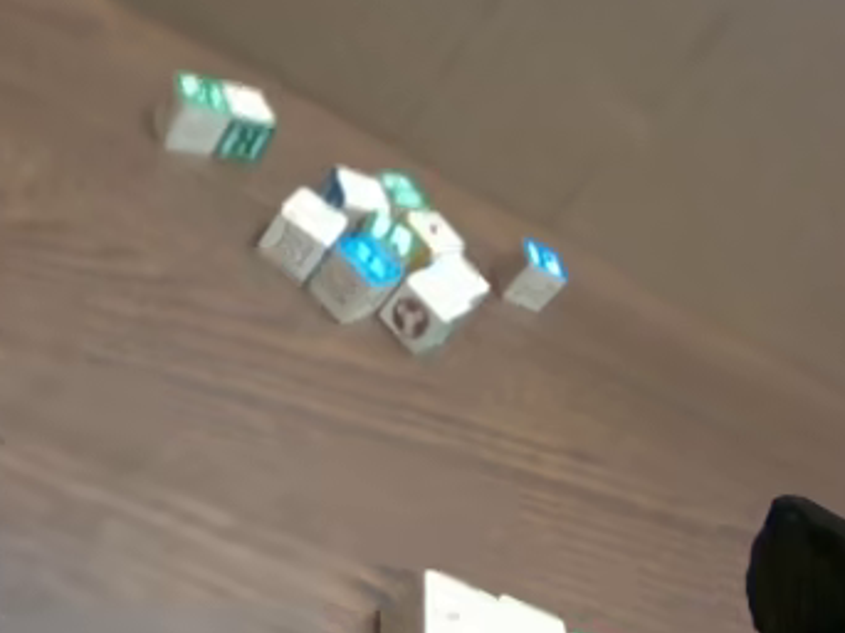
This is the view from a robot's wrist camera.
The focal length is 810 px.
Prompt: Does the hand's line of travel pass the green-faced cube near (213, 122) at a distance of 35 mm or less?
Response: no

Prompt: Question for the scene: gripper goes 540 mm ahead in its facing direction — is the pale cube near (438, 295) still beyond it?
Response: no

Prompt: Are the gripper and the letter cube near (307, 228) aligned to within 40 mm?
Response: no

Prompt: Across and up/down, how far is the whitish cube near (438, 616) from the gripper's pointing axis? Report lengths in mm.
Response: right by 37 mm; down by 146 mm

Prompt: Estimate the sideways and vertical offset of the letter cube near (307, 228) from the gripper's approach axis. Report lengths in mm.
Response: left by 8 mm; down by 90 mm

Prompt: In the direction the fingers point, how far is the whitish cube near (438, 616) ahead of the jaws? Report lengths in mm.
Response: 111 mm

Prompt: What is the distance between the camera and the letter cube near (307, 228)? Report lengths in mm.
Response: 399 mm

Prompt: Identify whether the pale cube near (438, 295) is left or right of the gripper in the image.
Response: right

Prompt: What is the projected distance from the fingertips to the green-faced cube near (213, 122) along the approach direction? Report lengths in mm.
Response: 361 mm

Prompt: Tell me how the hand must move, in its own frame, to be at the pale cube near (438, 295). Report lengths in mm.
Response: right by 59 mm; down by 127 mm; forward by 294 mm

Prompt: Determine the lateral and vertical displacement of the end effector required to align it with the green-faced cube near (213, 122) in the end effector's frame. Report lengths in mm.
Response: left by 62 mm; down by 56 mm

